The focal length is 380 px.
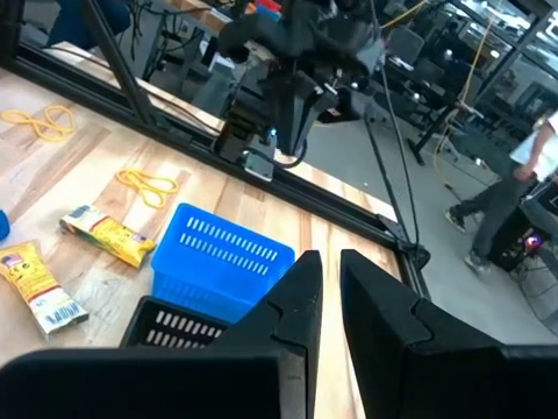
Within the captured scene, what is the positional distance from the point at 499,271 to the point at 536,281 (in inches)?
13.40

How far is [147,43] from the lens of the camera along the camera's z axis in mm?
1570

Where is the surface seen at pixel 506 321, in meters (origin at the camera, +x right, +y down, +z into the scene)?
(1.541, 0.760, 2.454)

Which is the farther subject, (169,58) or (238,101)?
(169,58)

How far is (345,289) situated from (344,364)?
1.328 feet

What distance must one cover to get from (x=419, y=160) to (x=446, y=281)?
2.21 m

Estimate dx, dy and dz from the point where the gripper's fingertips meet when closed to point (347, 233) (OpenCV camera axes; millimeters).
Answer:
(109, 26, 581)

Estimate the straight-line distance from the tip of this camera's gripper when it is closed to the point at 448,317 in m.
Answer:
0.04

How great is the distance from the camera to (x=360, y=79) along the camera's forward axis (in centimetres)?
38.5

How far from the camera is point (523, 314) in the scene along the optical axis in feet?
8.70

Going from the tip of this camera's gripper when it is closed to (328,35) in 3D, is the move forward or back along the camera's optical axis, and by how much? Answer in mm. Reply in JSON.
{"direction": "forward", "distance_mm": 247}

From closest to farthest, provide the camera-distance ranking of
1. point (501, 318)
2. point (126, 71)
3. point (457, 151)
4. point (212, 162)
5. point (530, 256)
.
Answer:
point (126, 71) → point (212, 162) → point (501, 318) → point (530, 256) → point (457, 151)

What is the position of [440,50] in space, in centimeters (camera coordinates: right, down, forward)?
(167.8, -165.1, 379.5)

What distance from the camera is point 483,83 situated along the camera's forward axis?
3866 millimetres

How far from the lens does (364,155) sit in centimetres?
351.1

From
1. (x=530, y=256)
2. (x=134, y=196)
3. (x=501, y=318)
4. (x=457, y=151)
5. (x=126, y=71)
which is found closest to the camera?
(x=134, y=196)

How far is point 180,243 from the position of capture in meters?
0.47

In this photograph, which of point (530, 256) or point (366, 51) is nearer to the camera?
point (366, 51)

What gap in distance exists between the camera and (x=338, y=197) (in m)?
0.74

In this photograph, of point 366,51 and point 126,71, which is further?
point 126,71

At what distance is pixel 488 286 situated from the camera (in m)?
2.73

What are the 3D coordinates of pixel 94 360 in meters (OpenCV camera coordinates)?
(-0.017, 0.014, 0.036)

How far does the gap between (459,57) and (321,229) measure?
3977mm

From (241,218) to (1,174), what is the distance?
11.57 inches

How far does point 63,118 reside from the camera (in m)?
0.56

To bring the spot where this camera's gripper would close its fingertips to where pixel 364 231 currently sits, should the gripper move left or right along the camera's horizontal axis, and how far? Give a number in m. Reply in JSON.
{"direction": "right", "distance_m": 0.144}
